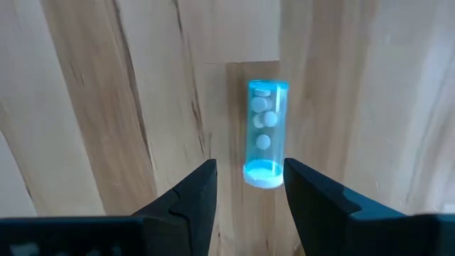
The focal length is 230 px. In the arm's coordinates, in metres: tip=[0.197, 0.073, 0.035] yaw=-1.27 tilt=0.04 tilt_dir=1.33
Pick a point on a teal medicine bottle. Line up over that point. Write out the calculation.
Teal medicine bottle: at (267, 91)
Going straight down, the gripper lands at: (250, 134)
Error right in the picture ≈ 0.008 m
Error up in the picture ≈ 0.030 m
Picture right, in the arm's axes = (cos(yaw), sin(yaw)) = (cos(-1.27), sin(-1.27)) = (0.296, -0.955)
Picture up, in the arm's axes = (-sin(yaw), cos(yaw)) = (0.955, 0.296)
Move = error right · picture right + error up · picture up = 0.008 · (0.296, -0.955) + 0.030 · (0.955, 0.296) = (0.031, 0.001) m
Target = tip + move = (0.197, 0.073) + (0.031, 0.001) = (0.228, 0.074) m
Distance to move = √(0.031² + 0.001²) = 0.031 m
Already lined up (within 0.02 m)? 0.031 ≥ 0.02, so no
